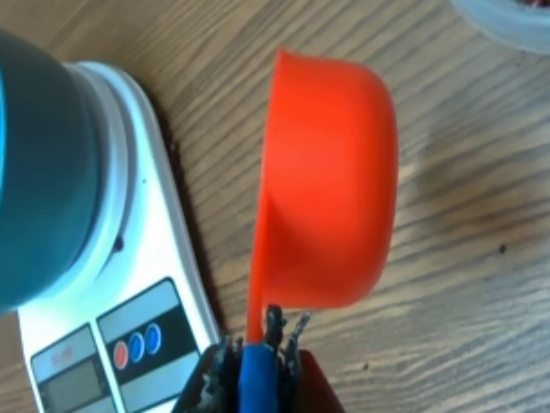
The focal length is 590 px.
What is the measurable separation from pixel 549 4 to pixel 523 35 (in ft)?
0.123

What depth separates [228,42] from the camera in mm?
315

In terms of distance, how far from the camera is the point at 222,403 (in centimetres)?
7.4

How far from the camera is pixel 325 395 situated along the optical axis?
7.6cm

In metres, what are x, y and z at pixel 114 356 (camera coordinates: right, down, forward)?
(-0.087, 0.081, 0.325)

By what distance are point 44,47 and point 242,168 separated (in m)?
0.231

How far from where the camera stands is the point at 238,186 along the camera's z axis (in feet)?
0.991

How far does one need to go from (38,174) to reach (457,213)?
181 mm

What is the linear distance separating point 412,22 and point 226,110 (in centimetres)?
11.0

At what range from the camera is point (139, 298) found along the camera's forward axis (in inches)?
12.28

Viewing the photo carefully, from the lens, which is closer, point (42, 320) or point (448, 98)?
point (448, 98)

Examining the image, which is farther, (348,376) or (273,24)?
(273,24)

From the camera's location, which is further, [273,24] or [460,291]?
[273,24]

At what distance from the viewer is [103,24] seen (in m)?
0.389

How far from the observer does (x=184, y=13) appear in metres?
0.338

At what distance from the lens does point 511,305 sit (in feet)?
0.707

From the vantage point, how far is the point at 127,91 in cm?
32.9

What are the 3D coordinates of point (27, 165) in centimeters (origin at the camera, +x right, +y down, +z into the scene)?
(-10.8, -1.8, 25.5)

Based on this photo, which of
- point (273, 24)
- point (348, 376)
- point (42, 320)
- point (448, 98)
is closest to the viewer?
point (448, 98)

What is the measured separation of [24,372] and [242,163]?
0.242 meters

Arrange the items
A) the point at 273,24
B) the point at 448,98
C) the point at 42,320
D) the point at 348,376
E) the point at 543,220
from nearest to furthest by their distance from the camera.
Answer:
the point at 543,220 < the point at 448,98 < the point at 348,376 < the point at 273,24 < the point at 42,320

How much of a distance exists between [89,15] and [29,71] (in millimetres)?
149

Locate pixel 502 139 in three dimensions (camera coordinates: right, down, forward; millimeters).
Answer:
(86, -26, 220)
